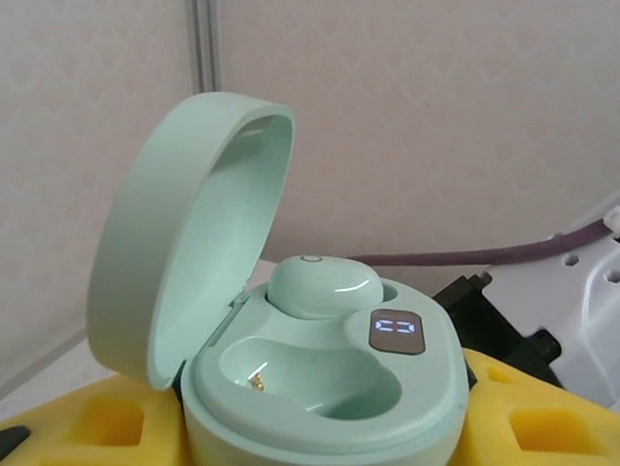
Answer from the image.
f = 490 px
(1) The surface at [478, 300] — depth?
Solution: about 22.2cm
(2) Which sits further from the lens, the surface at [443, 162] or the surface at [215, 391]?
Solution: the surface at [443, 162]
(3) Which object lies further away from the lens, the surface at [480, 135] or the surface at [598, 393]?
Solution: the surface at [480, 135]
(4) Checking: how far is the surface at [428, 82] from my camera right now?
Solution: about 68.4cm
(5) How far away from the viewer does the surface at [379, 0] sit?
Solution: about 66.8cm
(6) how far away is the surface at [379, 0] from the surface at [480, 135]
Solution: about 23.1cm
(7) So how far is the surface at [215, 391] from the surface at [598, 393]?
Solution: about 18.7cm
